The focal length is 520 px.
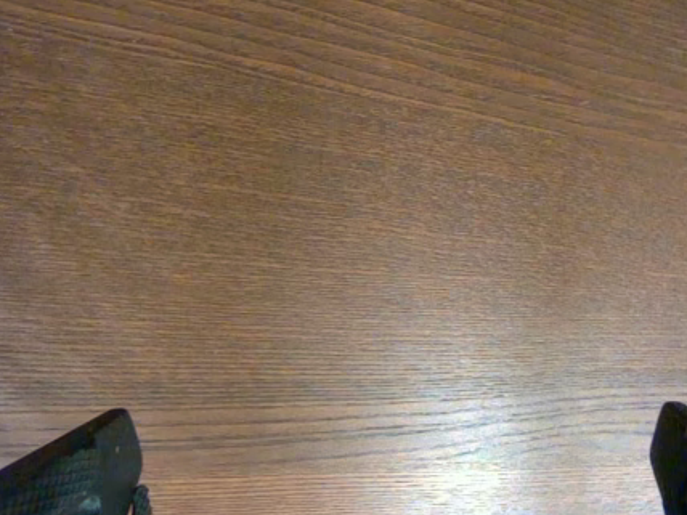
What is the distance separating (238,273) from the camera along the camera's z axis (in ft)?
0.728

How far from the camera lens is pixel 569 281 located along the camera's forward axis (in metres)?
0.249

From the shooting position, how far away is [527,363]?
0.842ft

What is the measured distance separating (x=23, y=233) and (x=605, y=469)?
12.16 inches

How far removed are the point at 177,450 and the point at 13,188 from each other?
0.407 feet

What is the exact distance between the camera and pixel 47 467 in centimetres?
8.0

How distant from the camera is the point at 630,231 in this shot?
24.8 centimetres

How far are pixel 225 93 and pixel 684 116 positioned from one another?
0.705 ft

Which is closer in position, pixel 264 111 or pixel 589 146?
pixel 264 111

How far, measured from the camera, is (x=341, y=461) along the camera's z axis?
9.93 inches

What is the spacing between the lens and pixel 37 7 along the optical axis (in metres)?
0.188

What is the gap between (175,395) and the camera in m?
0.230

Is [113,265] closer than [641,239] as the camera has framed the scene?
Yes

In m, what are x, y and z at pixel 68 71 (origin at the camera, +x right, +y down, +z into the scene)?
(-0.096, -0.066, 0.194)

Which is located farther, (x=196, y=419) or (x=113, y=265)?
(x=196, y=419)

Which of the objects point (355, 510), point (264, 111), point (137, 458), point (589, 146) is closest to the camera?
point (137, 458)

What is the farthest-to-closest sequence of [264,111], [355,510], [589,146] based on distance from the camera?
[355,510], [589,146], [264,111]

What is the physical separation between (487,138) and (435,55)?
0.042 metres

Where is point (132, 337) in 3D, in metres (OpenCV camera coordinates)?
(-0.085, 0.032, 0.221)

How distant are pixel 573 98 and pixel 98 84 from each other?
19.5cm

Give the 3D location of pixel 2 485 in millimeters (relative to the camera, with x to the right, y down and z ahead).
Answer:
(-45, 30, 75)

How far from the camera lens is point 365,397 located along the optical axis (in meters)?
0.246

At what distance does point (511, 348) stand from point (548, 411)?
0.151ft
